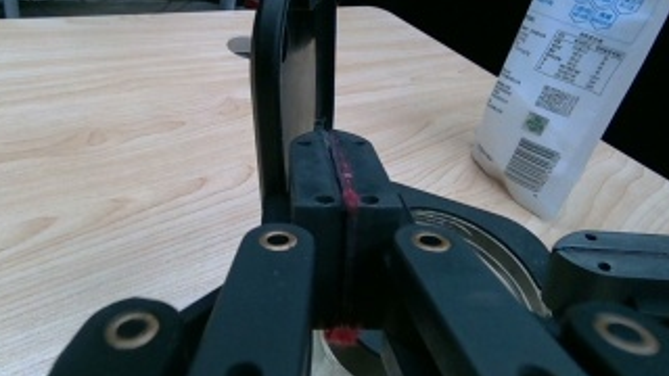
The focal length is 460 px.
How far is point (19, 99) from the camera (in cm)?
29.5
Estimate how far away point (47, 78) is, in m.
0.321
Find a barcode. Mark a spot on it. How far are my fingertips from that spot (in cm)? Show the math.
Where the fingertips would meet: at (321, 174), depth ≈ 11.4 cm
Barcode: at (532, 159), depth ≈ 30.0 cm
Forward = object depth − fingertip depth = 30.0 − 11.4 = 18.6 cm
Right of the fingertips ≈ 15.6 cm
Down from the fingertips ≈ 0.3 cm
Distance = √(forward² + right² + down²) = √(18.6² + 15.6² + 0.3²) = 24.3 cm
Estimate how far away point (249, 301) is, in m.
0.058
